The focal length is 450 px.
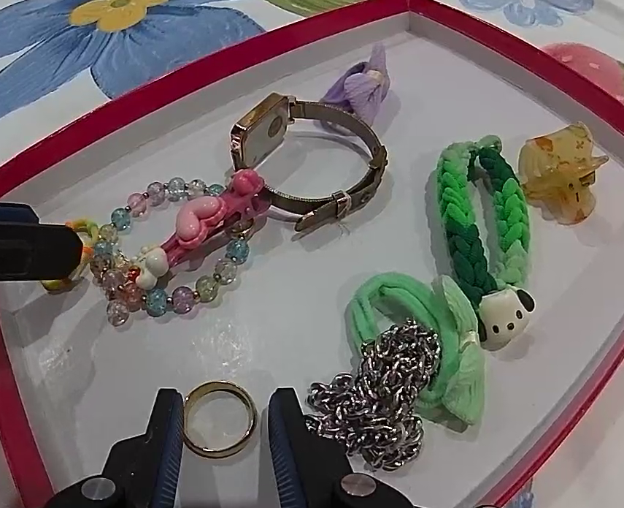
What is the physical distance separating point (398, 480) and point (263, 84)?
0.19 metres

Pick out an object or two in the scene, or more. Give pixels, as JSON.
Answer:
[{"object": "silver chain", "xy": [385, 392]}, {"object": "gold ring", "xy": [219, 417]}]

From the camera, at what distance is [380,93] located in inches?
8.10

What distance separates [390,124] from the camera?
20.5 cm

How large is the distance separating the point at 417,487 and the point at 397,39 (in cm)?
24.1

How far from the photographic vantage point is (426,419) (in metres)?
0.12

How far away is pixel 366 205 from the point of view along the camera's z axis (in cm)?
17.6

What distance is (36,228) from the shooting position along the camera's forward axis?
121 millimetres

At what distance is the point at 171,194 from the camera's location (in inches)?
7.04

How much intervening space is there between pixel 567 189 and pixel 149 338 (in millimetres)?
173

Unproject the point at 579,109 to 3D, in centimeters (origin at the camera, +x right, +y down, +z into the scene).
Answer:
(14.7, -7.8, 20.2)

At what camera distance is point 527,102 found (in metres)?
0.22

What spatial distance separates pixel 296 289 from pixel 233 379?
38 mm

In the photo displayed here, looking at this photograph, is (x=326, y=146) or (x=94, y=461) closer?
(x=94, y=461)

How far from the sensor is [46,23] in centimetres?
27.6

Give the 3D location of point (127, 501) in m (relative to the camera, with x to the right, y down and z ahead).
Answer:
(-0.031, 0.044, 0.067)

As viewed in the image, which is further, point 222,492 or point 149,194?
point 149,194

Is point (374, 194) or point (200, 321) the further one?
point (374, 194)
